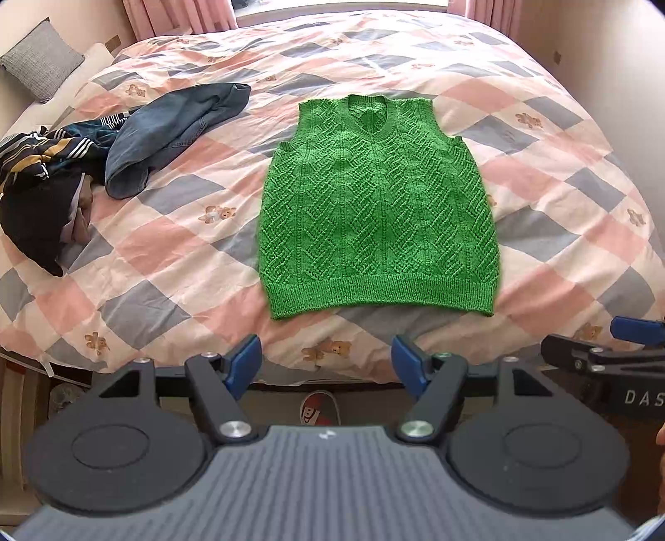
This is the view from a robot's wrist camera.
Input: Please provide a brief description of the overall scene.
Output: The photo shows a bedroom viewed from above a robotic device with black and blue gripper parts in the foreground. A green knitted sleeveless garment is spread out on a bed with patterned bedding, and a pile of darker clothes lies to the left. Behind the bed are a window and pink curtains.
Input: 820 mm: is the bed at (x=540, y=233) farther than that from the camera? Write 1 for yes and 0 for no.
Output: 0
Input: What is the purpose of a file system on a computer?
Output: A file system organizes how data is stored, named and retrieved on a storage device.
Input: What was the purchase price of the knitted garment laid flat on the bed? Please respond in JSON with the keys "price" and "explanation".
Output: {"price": null, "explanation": "The purchase price cannot be determined from the photo."}
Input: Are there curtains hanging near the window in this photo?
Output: Yes, there are.
